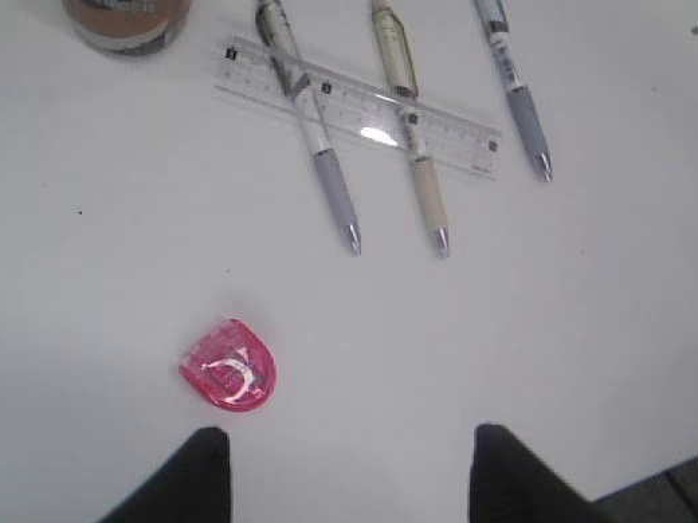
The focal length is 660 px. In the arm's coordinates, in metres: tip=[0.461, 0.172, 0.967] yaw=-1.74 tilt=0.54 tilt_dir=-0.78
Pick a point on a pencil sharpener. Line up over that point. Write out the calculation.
Pencil sharpener: pixel (230, 368)
Going straight down, the gripper lands at: (208, 395)
Error right in the picture: about 0.009 m
Error up in the picture: about 0.013 m
Picture right, in the arm's axes = (cos(yaw), sin(yaw)) = (cos(-1.74), sin(-1.74)) = (-0.168, -0.986)
Picture up, in the arm's axes = (-sin(yaw), cos(yaw)) = (0.986, -0.168)
Move = error right * picture right + error up * picture up = 0.009 * (-0.168, -0.986) + 0.013 * (0.986, -0.168) = (0.011, -0.011) m
New position = tip + move = (0.461, 0.172) + (0.011, -0.011) = (0.472, 0.161) m
Length of the move = sqrt(0.011^2 + (-0.011)^2) = 0.016 m
Lined up before the move (within 0.02 m)? 0.016 < 0.02, so yes
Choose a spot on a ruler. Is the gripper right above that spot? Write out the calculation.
Ruler: pixel (364, 110)
Going straight down, the gripper lands at: (208, 395)
Error right in the picture: about 0.080 m
Error up in the picture: about 0.149 m
Picture right, in the arm's axes = (cos(yaw), sin(yaw)) = (cos(-1.74), sin(-1.74)) = (-0.168, -0.986)
Picture up, in the arm's axes = (-sin(yaw), cos(yaw)) = (0.986, -0.168)
Move = error right * picture right + error up * picture up = 0.080 * (-0.168, -0.986) + 0.149 * (0.986, -0.168) = (0.133, -0.104) m
New position = tip + move = (0.461, 0.172) + (0.133, -0.104) = (0.594, 0.068) m
Length of the move = sqrt(0.133^2 + (-0.104)^2) = 0.169 m
Lined up (within 0.02 m)? 0.169 >= 0.02, so no
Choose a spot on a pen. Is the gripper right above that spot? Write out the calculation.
Pen: pixel (273, 23)
Going straight down, the gripper lands at: (208, 395)
Error right in the picture: about 0.029 m
Error up in the picture: about 0.186 m
Picture right, in the arm's axes = (cos(yaw), sin(yaw)) = (cos(-1.74), sin(-1.74)) = (-0.168, -0.986)
Picture up, in the arm's axes = (-sin(yaw), cos(yaw)) = (0.986, -0.168)
Move = error right * picture right + error up * picture up = 0.029 * (-0.168, -0.986) + 0.186 * (0.986, -0.168) = (0.179, -0.060) m
New position = tip + move = (0.461, 0.172) + (0.179, -0.060) = (0.640, 0.112) m
Length of the move = sqrt(0.179^2 + (-0.060)^2) = 0.189 m
Lined up (within 0.02 m)? 0.189 >= 0.02, so no
